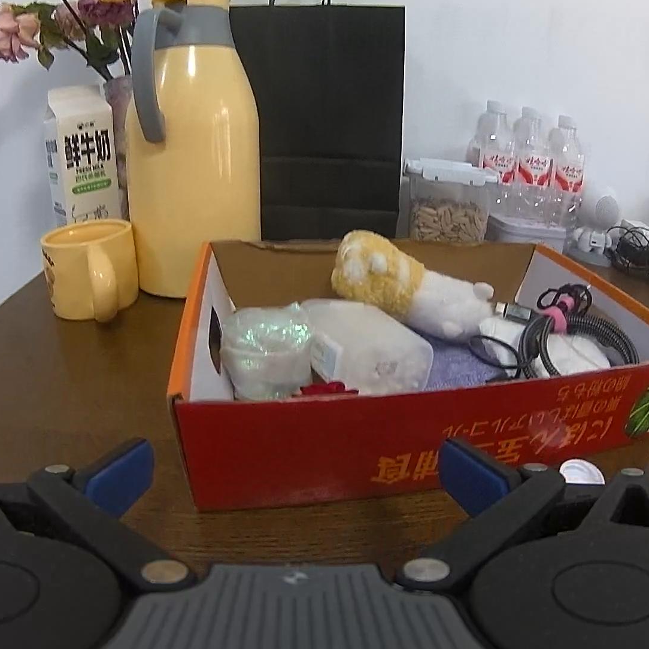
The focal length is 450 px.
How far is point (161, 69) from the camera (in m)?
0.35
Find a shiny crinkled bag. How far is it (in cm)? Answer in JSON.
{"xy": [267, 351], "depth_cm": 26.1}
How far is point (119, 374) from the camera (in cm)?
31.7
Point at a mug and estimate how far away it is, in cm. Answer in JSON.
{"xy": [90, 270], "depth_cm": 34.3}
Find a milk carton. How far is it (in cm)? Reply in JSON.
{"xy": [81, 157], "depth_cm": 44.6}
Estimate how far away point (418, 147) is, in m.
0.60
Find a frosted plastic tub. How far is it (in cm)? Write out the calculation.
Location: (370, 351)
Edges: (311, 334), (430, 370)
Apparent size = sqrt((430 - 311)**2 + (370 - 334)**2) = 124 px
Actual size ~ 7.7 cm
Distance = focal length * actual size / apparent size = 450 * 7.7 / 124 = 27.9 cm
